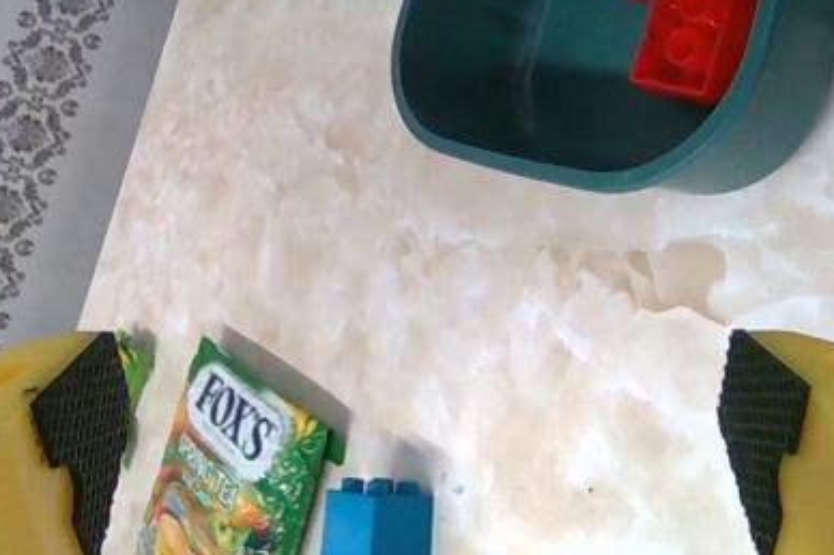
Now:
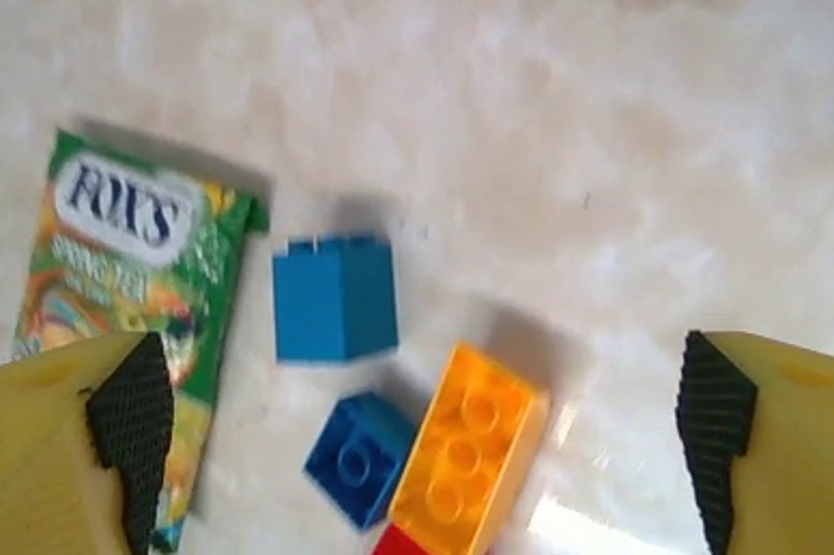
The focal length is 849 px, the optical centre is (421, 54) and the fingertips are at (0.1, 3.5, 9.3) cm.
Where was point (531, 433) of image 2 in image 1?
out of view
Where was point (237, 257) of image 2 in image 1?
[314, 483]
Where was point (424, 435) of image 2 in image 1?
out of view
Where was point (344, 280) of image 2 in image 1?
[376, 526]
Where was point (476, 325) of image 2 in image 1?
out of view
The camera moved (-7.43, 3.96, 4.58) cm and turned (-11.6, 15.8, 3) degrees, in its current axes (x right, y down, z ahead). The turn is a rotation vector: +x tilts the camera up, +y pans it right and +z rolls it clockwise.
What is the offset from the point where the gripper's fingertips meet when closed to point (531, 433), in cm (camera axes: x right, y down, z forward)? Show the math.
Same point in image 1: out of view, so can't triangulate
Depth ≈ 26.4 cm
Right of the camera = (x - centre x) × depth / focal length = (531 - 421) × 26.4 / 849 = 3.4 cm
Down from the camera = (y - centre y) × depth / focal length = (433 - 54) × 26.4 / 849 = 11.8 cm
From the fingertips = (right, down, depth) - fingertips = (3.4, 11.8, 26.4) - (0.1, 3.5, 9.3) = (3.3, 8.3, 17.1) cm
Is that point where the fingertips would close? no
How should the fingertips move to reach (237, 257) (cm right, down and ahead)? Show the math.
Same point in image 1: (314, 483)
Lens distortion: small
Without the rotation = (314, 483) rotated by (11.6, -15.8, -3) degrees = (98, 316)
Disparity in x = 98 - 237 = -139 px
Pixels from centre = 98 - 421 = -323 px
Depth = (focal length × move right - pixels from centre × move ahead) / disparity = (849 × (-7.43) - (-323) × 4.58) / (-139) = (-6308.07 - (-1479.34)) / (-139) = -4828.73 / (-139) = 34.7 cm
Right of the camera = (x - centre x) × depth / focal length = (237 - 421) × 34.7 / 849 = -7.5 cm
Down from the camera = (y - centre y) × depth / focal length = (257 - 54) × 34.7 / 849 = 8.3 cm
From the fingertips = (right, down, depth) - fingertips = (-7.5, 8.3, 34.7) - (0.1, 3.5, 9.3) = (-7.6, 4.8, 25.4) cm
Is that point where the fingertips would close? no
